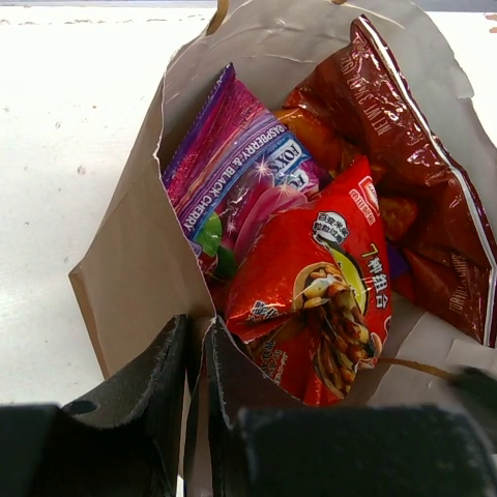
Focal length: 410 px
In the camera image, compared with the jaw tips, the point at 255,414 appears lower.
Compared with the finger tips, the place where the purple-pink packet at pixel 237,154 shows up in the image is higher.
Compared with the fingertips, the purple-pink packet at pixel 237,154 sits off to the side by 0.018 m right.
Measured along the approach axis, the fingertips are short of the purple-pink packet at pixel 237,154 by 0.092 m.
